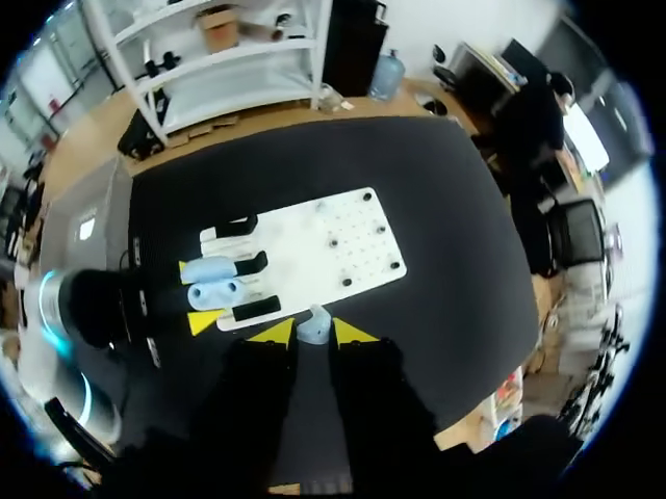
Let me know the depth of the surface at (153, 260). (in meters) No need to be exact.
0.30 m
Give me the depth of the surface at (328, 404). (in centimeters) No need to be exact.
26 cm
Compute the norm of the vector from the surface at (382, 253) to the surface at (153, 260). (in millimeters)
383 mm
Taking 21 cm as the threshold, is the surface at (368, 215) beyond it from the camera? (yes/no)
yes
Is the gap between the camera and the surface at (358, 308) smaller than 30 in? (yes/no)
yes
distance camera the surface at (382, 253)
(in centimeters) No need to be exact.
33 cm
